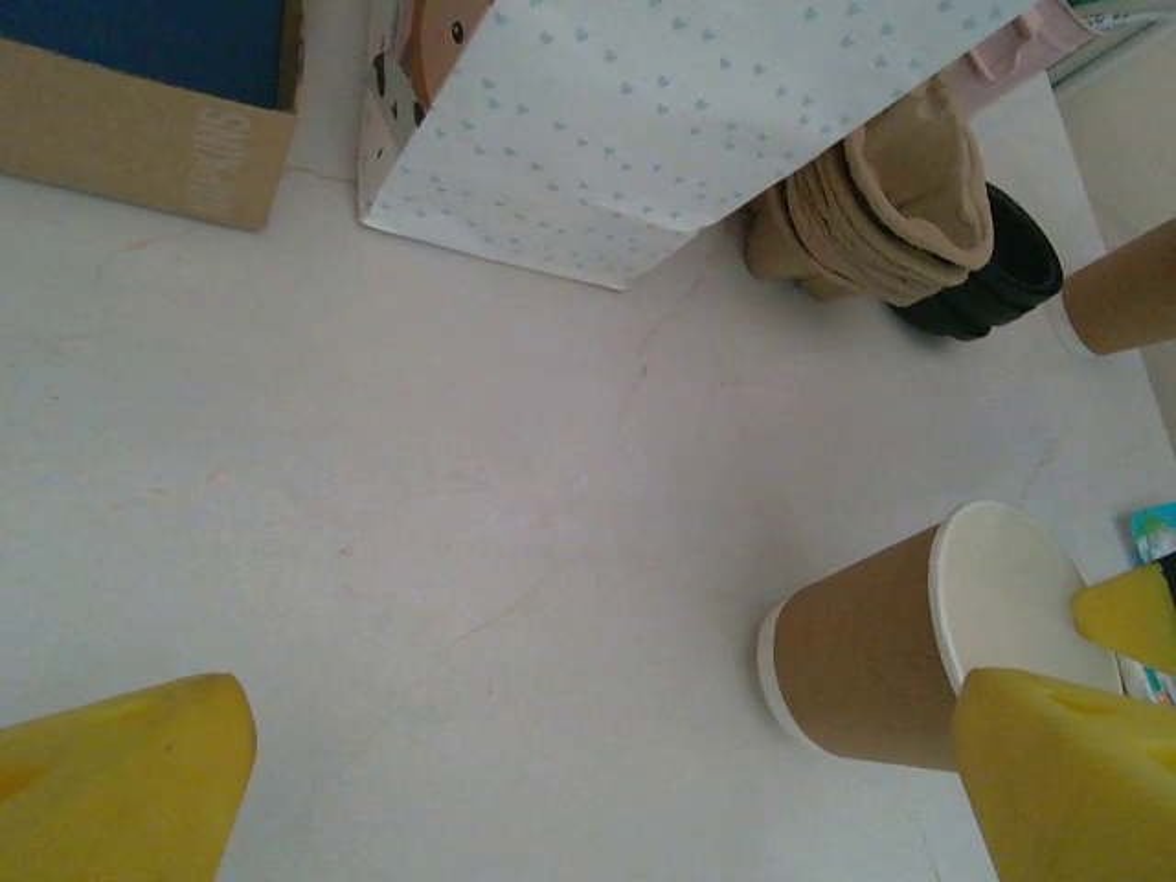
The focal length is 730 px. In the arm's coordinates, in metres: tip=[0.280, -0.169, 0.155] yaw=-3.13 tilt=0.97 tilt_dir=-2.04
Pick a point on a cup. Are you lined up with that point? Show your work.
Cup: pixel (873, 653)
Spot straight below the gripper: (325, 715)
Offset right in the picture ≈ 0.147 m
Offset up in the picture ≈ 0.017 m
Picture right, in the arm's axes = (cos(yaw), sin(yaw)) = (cos(-3.13), sin(-3.13)) = (-1.000, -0.012)
Picture up, in the arm's axes = (-sin(yaw), cos(yaw)) = (0.012, -1.000)
Move = offset right * picture right + offset up * picture up = 0.147 * (-1.000, -0.012) + 0.017 * (0.012, -1.000) = (-0.147, -0.019) m
Goal = tip + move = (0.280, -0.169) + (-0.147, -0.019) = (0.133, -0.188) m
Distance to move = sqrt((-0.147)^2 + (-0.019)^2) = 0.148 m
Lined up (within 0.02 m)? 0.148 >= 0.02, so no
